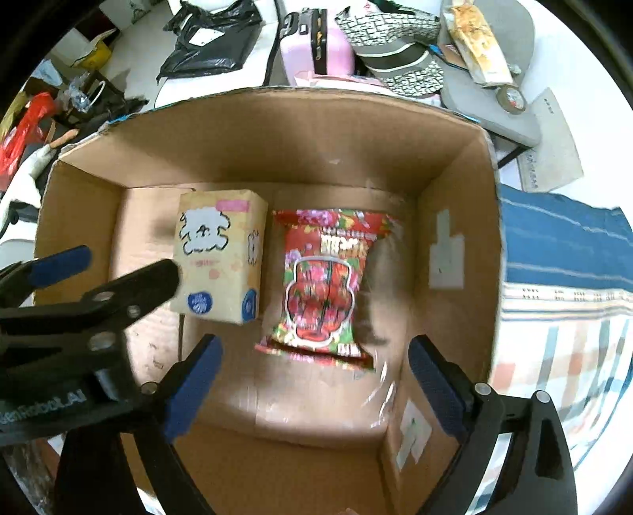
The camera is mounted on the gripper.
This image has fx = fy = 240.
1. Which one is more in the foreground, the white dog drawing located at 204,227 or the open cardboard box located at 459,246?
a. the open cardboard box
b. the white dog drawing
a.
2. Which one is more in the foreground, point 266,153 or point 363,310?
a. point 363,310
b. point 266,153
b.
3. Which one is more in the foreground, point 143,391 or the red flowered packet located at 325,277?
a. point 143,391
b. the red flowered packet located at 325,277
a.
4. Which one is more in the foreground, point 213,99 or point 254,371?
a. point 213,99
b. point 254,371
a.
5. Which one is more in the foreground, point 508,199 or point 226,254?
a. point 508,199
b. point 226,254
b.
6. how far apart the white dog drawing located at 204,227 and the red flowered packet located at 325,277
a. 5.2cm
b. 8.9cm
b.
